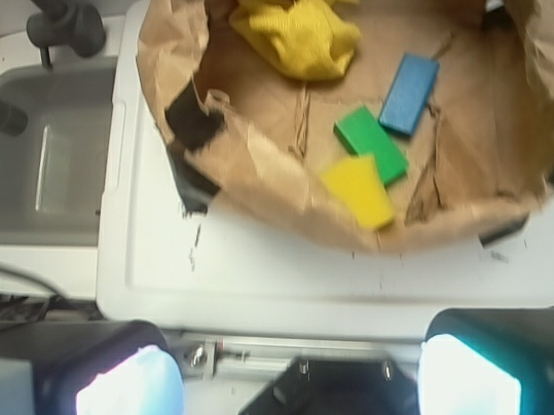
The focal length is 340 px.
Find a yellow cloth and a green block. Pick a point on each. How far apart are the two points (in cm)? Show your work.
Yellow cloth: at (296, 28), depth: about 24.1 cm
Green block: at (371, 143), depth: about 26.3 cm
Difference in the image plane: about 9.9 cm
Depth difference = 26.3 - 24.1 = 2.2 cm
Straight-line distance = sqrt(difference in the image plane^2 + depth difference^2) = sqrt(9.9^2 + 2.2^2) = 10.1 cm
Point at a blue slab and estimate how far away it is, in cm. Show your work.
Position in the image: (409, 95)
Edges: (393, 132), (424, 57)
Size in the image = sqrt((424 - 393)^2 + (132 - 57)^2) = 81 px
Real size: about 6.5 cm
Distance from the camera = focal length * real size / size in the image = 340 * 6.5 / 81 = 27.3 cm
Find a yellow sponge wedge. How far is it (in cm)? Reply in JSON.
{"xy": [359, 190], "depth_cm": 24.2}
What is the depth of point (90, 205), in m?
0.299
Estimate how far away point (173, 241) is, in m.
0.285
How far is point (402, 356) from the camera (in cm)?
26.2
